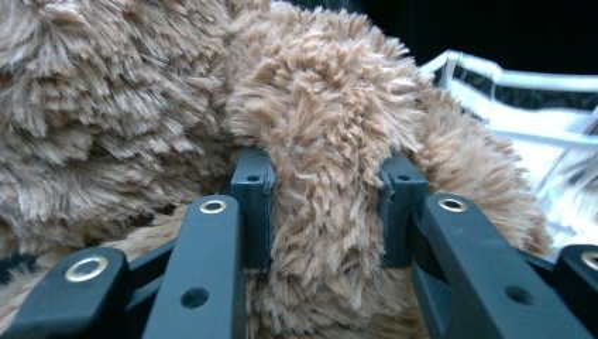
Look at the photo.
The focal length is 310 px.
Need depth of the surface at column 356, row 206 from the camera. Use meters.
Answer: 0.089 meters or so.
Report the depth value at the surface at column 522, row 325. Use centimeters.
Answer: About 4.6 centimeters from the camera.
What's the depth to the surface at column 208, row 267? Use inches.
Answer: 2.3 inches.
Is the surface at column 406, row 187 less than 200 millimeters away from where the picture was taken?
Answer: yes
